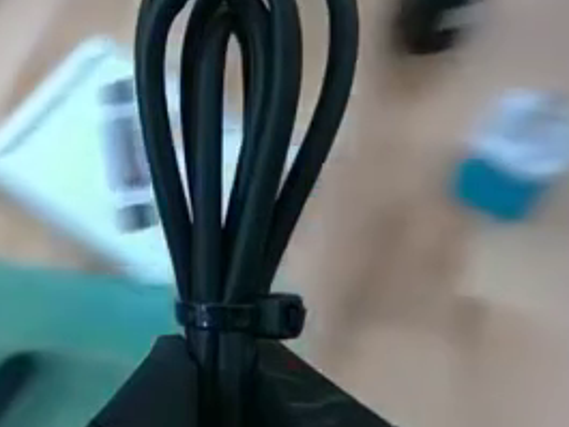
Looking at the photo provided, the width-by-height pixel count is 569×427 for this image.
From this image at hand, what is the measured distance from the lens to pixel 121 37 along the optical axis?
34.4cm

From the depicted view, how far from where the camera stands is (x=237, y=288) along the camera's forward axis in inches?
3.95

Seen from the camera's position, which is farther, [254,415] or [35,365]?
[35,365]

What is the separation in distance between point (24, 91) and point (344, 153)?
15.5 cm

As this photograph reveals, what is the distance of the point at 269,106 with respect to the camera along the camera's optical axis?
102mm

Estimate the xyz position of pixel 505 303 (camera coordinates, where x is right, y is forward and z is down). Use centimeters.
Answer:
(8.5, 29.0, 3.6)

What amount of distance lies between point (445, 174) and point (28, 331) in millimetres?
188

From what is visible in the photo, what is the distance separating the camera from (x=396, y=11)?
35.1 cm

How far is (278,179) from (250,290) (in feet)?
0.055

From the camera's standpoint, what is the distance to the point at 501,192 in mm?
296

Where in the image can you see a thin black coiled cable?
(235, 91)

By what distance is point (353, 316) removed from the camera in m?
0.283

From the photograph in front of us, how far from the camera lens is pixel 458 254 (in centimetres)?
29.9

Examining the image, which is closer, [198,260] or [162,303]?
[198,260]

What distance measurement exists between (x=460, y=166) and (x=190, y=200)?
22.1 centimetres

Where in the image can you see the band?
[243, 310]

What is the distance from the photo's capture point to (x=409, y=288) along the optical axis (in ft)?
0.952

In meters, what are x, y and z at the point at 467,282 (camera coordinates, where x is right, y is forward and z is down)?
(0.071, 0.294, 0.028)

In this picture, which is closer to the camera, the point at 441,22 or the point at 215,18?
the point at 215,18
